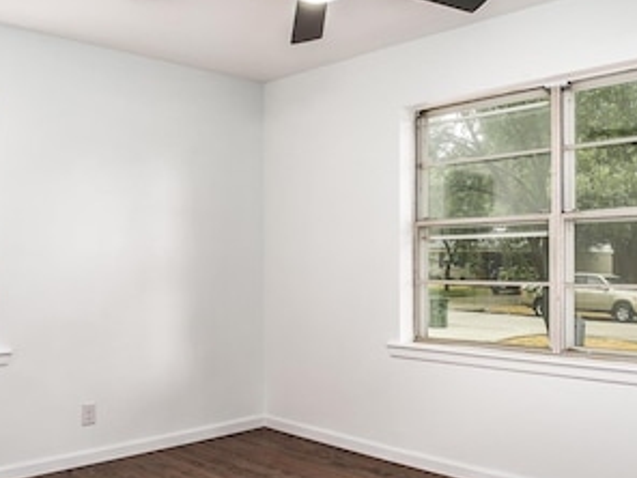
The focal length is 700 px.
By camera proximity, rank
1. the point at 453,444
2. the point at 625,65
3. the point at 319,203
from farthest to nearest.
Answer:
the point at 319,203 → the point at 453,444 → the point at 625,65

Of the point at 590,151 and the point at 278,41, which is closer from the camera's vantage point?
the point at 590,151

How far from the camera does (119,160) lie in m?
4.56

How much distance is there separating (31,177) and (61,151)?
246mm

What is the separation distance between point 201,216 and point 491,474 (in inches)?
102

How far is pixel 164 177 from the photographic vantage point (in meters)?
4.78

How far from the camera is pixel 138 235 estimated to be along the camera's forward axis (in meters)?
4.64

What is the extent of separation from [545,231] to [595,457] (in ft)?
3.99

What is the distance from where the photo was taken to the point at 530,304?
12.7 ft

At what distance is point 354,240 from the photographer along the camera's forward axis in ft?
15.3

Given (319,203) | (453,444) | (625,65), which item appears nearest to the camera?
(625,65)

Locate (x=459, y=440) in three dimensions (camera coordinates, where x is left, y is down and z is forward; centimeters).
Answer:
(-83, 118, 399)

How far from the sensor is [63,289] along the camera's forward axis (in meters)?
4.29

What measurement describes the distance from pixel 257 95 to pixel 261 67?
1.39 ft

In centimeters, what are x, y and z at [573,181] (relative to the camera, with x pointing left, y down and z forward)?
(-137, -30, 369)

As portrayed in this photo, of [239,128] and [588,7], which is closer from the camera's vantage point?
[588,7]

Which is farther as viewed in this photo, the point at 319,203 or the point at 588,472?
the point at 319,203

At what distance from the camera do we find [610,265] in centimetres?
352

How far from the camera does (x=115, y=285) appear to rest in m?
4.51

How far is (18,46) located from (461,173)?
2.70 meters

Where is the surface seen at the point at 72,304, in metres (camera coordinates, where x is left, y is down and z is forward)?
(1.50, 0.41, 4.32)

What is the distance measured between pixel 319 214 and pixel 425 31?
4.72 ft

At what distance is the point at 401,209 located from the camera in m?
4.40
